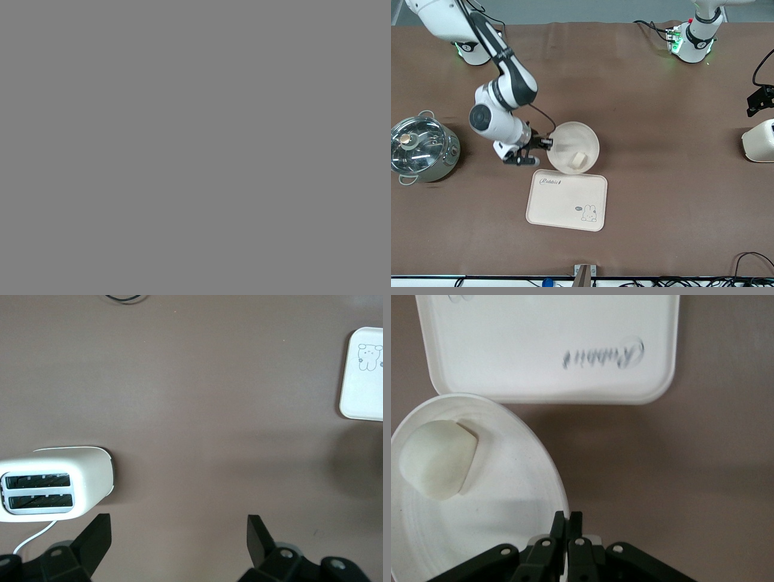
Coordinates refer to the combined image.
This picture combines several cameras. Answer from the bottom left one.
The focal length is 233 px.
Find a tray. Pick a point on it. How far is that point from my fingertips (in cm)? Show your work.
Where the fingertips would meet: pixel (178, 528), depth ≈ 16.4 cm
Tray: pixel (362, 376), depth ≈ 57.7 cm
Ahead = object depth − fingertip depth = 57.7 − 16.4 = 41.3 cm
Right of the fingertips ≈ 43.6 cm
Down from the fingertips ≈ -22.6 cm
Straight-line distance = √(ahead² + right² + down²) = √(41.3² + 43.6² + (-22.6)²) = 64.2 cm
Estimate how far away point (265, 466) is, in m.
0.61
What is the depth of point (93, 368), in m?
0.58
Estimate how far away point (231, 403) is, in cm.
58.8
